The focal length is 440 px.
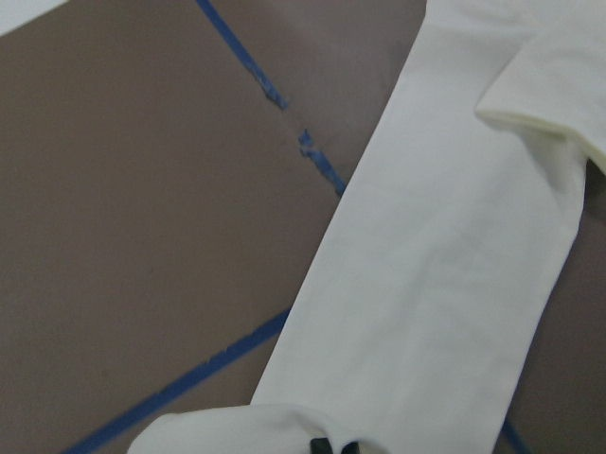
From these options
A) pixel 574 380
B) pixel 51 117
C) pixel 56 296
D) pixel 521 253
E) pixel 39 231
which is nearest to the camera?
pixel 574 380

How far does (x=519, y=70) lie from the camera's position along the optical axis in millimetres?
329

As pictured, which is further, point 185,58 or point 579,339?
point 185,58

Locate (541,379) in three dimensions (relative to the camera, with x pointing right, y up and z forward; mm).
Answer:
(132, -84, 244)

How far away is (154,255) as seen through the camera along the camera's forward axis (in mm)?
308

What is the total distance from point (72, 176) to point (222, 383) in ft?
0.676

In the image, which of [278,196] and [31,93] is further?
[31,93]

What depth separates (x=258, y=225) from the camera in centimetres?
30.7

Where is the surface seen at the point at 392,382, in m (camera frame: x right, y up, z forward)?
(0.051, -0.088, 0.253)

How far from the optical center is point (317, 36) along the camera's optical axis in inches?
14.65

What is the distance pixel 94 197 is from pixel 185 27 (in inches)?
7.02

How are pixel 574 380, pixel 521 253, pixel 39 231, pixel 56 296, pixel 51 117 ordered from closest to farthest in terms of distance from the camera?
pixel 574 380 < pixel 521 253 < pixel 56 296 < pixel 39 231 < pixel 51 117

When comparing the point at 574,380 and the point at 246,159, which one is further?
the point at 246,159

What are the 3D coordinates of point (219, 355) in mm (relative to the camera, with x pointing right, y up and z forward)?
(-52, -78, 274)

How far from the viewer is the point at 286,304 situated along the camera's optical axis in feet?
0.923

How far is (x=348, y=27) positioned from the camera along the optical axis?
371 millimetres

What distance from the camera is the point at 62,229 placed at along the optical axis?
328mm

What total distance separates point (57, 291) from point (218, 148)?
0.505ft

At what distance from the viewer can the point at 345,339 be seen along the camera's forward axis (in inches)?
10.51

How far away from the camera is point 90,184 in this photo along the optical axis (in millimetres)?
341

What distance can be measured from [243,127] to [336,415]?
218 mm

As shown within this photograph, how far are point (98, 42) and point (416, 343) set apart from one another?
38.2cm

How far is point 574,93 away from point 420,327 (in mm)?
203
